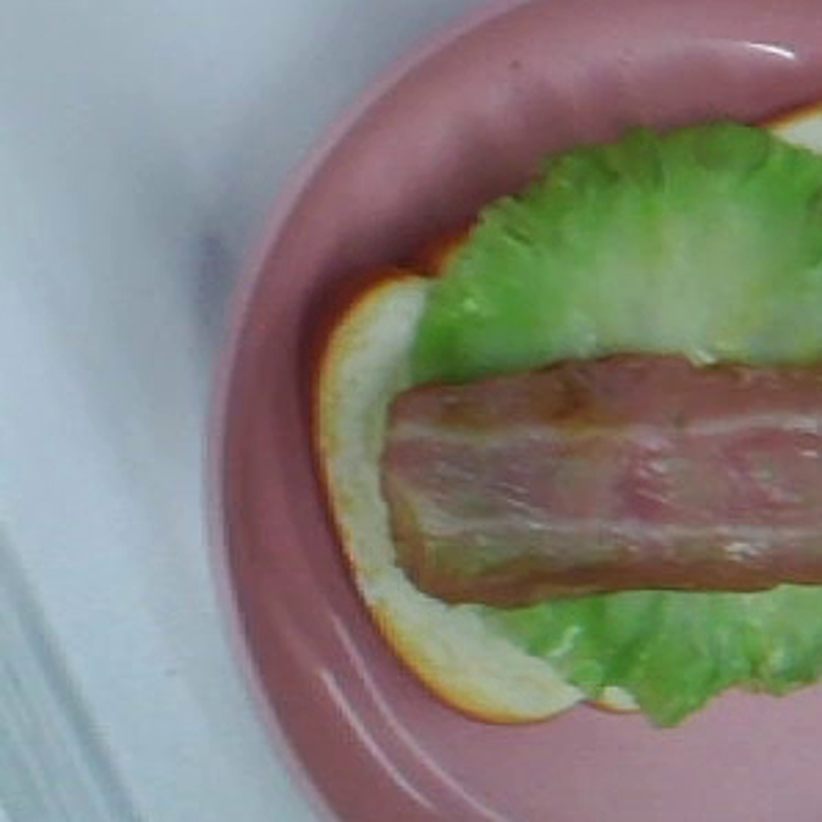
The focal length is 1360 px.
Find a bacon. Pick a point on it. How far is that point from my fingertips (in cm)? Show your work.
Where the fingertips would meet: at (479, 578), depth: about 12.1 cm
Bacon: at (616, 473), depth: about 26.1 cm
Forward = object depth - fingertip depth = 26.1 - 12.1 = 14.0 cm
Right of the fingertips: about 2.6 cm
Down from the fingertips: about 1.7 cm
Total distance = sqrt(forward^2 + right^2 + down^2) = sqrt(14.0^2 + 2.6^2 + 1.7^2) = 14.3 cm
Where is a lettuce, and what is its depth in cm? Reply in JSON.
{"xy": [710, 241], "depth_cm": 27.0}
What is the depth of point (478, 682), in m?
0.268
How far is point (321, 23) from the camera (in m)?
0.292
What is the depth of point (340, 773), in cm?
26.7
